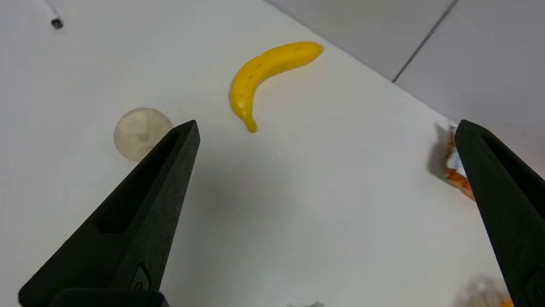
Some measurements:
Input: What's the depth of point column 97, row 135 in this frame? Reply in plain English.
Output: Measured from the camera, point column 97, row 135 is 44.4 cm away.
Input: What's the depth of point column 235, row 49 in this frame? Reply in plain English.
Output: Measured from the camera, point column 235, row 49 is 53.5 cm away.
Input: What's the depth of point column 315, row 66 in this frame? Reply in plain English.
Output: Measured from the camera, point column 315, row 66 is 54.6 cm away.
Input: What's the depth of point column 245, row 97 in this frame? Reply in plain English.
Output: Measured from the camera, point column 245, row 97 is 47.2 cm away.
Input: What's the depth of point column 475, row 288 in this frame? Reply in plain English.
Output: Measured from the camera, point column 475, row 288 is 43.1 cm away.
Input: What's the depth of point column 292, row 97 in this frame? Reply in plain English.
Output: Measured from the camera, point column 292, row 97 is 51.5 cm away.
